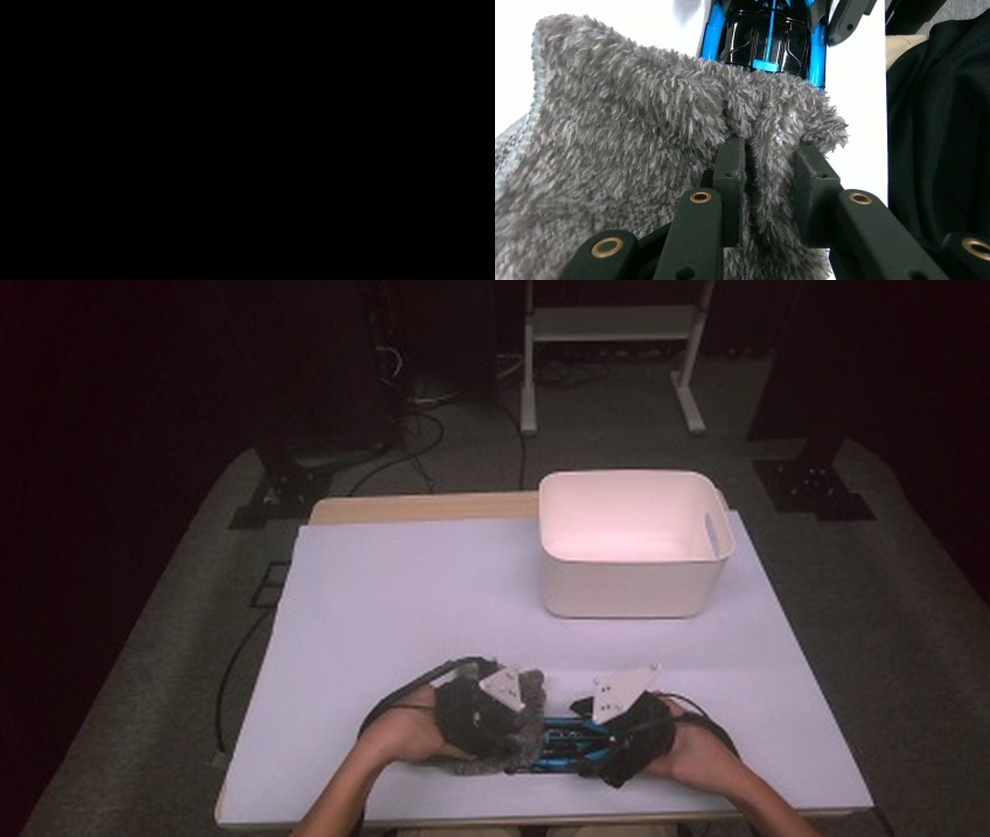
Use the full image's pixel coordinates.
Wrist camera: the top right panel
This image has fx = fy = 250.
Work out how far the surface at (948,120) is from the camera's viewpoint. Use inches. Around 8.8 in
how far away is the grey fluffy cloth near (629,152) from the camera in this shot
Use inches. Around 3.9 in
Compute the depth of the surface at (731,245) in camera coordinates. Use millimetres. Around 76 mm
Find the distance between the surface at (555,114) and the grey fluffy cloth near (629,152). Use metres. Around 0.032 m
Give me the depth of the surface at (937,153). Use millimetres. Around 219 mm
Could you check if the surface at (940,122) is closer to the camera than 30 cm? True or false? True
